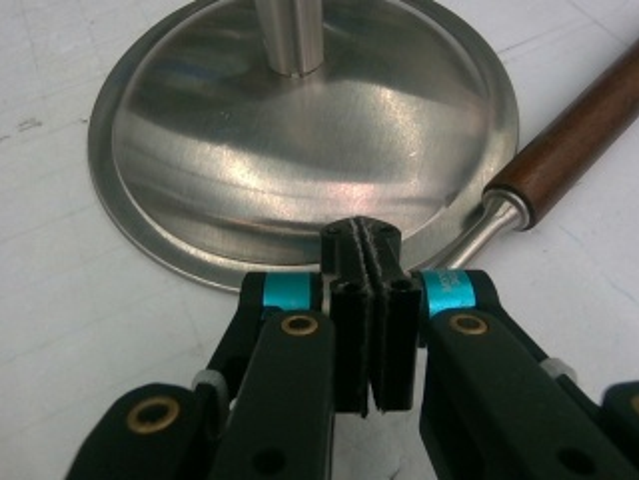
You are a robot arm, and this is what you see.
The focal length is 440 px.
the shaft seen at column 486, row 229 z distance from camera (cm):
12.0
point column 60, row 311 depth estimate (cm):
12.0
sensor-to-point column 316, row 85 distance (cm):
14.2
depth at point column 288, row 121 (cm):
13.7
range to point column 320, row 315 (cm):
7.0
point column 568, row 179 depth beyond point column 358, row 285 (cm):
4.8
